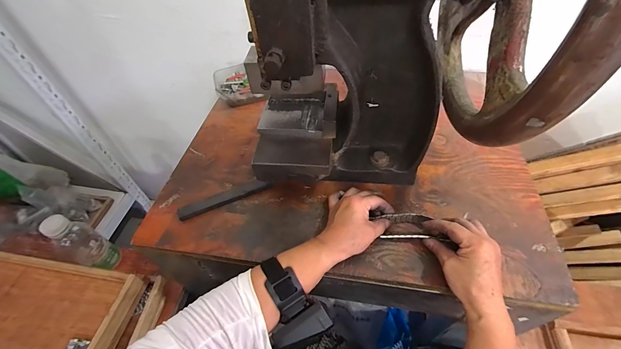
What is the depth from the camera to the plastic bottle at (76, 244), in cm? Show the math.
Edge pixels: (47, 217), (113, 268)
True size parallel to the image plane ≈ 16.8 cm
Size in pixels = √((113 − 47)² + (268 − 217)²) = 83 px
Focal length ≈ 290 px
Distance = focal length × true size ÷ size in pixels = 290 × 16.8 ÷ 83 = 58.7 cm
